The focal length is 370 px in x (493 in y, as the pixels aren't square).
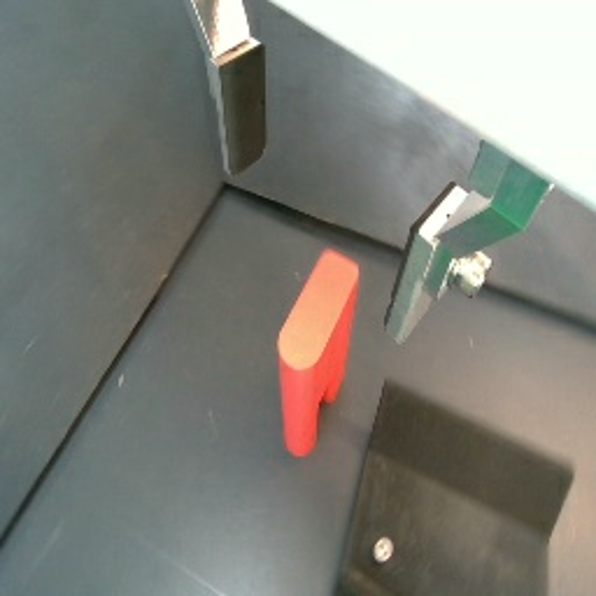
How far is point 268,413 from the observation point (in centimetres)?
28.1

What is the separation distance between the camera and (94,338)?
28.8cm

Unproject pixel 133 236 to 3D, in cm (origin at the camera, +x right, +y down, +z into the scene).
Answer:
(-13.7, -4.2, 31.7)

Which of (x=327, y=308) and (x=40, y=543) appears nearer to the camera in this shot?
(x=327, y=308)

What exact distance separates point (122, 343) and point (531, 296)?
0.350 m

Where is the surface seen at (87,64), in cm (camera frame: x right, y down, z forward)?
(-16.9, -14.8, 30.0)

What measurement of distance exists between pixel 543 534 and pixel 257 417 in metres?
0.198

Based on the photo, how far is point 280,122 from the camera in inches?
14.30

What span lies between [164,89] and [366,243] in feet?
0.738

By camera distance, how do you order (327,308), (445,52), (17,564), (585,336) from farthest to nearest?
(585,336) > (17,564) > (327,308) > (445,52)

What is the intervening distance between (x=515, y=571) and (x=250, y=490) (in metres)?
0.172

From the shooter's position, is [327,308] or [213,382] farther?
[213,382]

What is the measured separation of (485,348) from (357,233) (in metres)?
0.135

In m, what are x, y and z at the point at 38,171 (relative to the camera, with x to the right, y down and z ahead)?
(-0.189, -0.073, 0.270)

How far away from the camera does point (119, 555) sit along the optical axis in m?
0.238

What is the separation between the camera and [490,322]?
313 millimetres

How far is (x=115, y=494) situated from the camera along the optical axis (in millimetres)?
255

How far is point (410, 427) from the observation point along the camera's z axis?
0.812ft

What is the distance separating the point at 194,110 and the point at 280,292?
170 millimetres

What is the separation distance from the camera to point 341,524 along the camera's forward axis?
244mm

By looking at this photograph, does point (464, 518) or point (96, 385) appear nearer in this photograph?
point (464, 518)

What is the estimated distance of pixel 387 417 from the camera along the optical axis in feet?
0.824

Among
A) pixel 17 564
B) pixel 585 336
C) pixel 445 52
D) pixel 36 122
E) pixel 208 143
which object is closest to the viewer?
pixel 445 52
